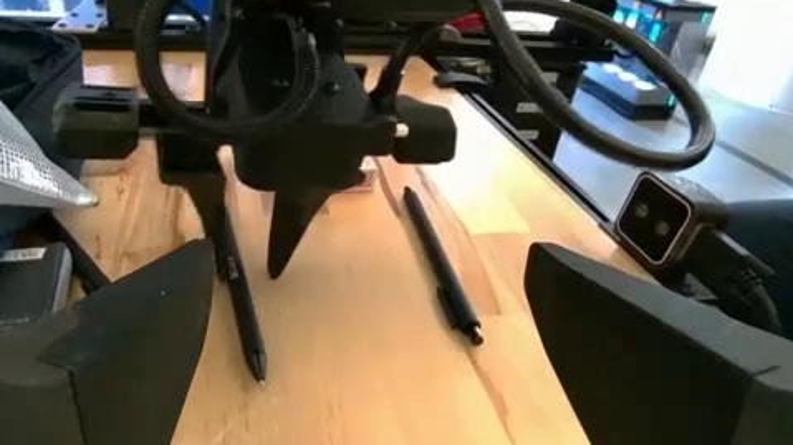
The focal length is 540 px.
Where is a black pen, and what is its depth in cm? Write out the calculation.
Pixel: (249, 333)
Opposite edges: (225, 228), (261, 383)
Size in pixels = √((261 - 225)² + (383 - 228)²) = 159 px
Real size ≈ 8.0 cm
Depth = focal length · real size / size in pixels = 540 · 8.0 / 159 = 27.2 cm
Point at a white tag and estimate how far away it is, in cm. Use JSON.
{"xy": [17, 255], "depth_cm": 26.6}
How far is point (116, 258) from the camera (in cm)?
30.6
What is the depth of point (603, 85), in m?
2.853
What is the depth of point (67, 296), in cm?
27.1
